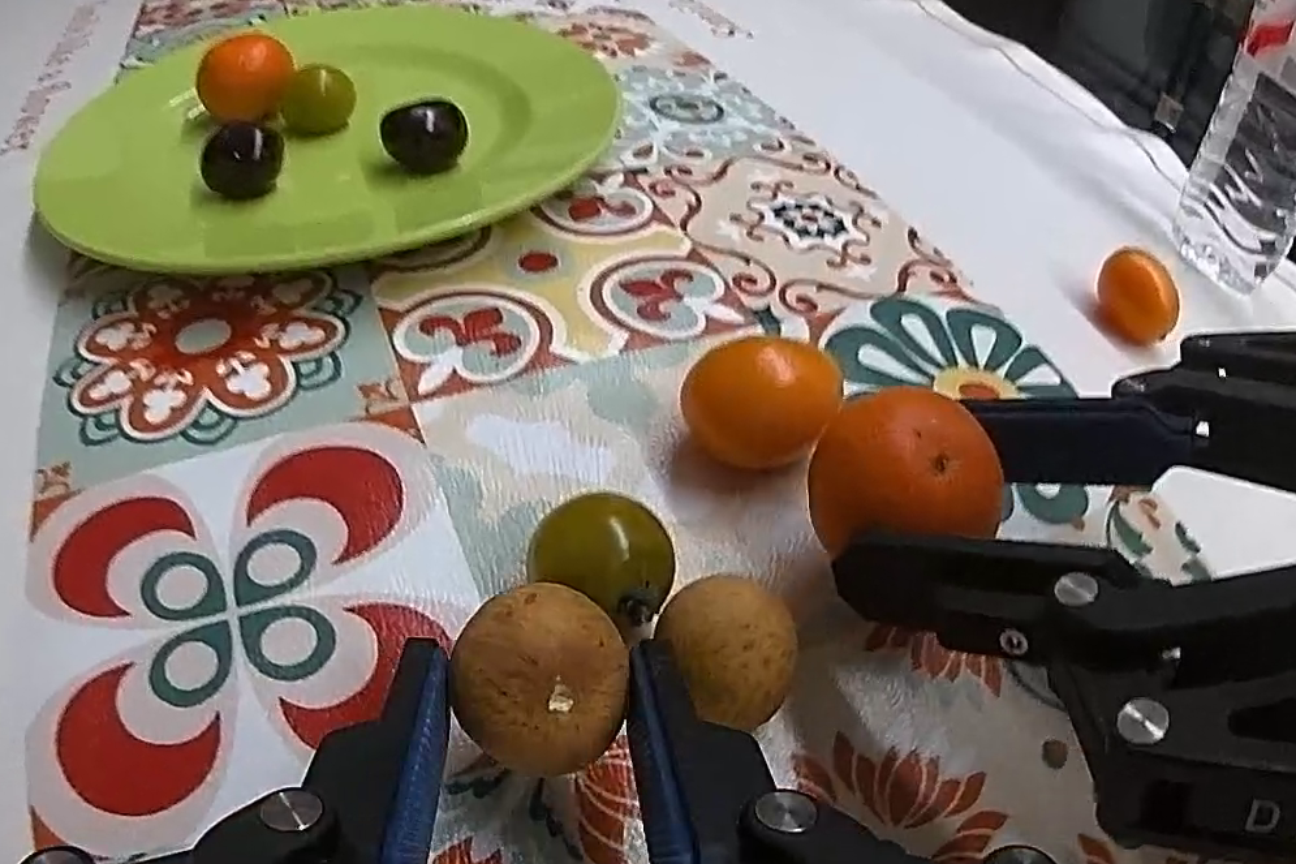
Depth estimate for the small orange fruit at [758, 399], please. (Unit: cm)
Roughly 16.3 centimetres.
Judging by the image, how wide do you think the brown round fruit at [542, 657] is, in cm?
Roughly 2.5 centimetres.
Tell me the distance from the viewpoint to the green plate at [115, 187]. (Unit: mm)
Roughly 240 millimetres.
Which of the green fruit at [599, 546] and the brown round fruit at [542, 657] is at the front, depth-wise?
The brown round fruit.
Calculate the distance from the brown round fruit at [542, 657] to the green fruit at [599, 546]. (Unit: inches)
Roughly 1.4 inches.
